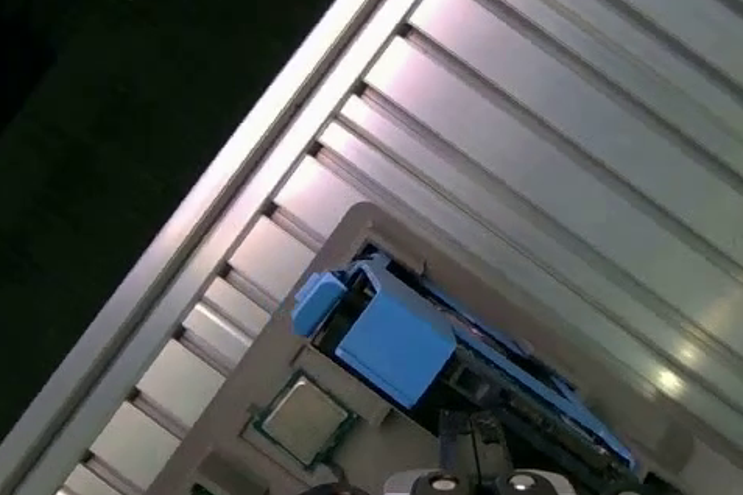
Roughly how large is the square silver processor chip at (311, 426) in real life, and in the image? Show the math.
True size ≈ 3.4 cm
Opposite edges: (278, 400), (333, 443)
Size in pixels = √((333 - 278)² + (443 - 400)²) = 70 px
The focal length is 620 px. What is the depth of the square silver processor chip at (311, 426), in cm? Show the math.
Depth = focal length · true size / size in pixels = 620 · 3.4 / 70 = 30.1 cm
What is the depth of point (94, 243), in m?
1.105
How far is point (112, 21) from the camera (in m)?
1.123
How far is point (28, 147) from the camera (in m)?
1.109
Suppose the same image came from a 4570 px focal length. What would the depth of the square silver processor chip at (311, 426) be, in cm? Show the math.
Depth = focal length · true size / size in pixels = 4570 · 3.4 / 70 = 222.0 cm
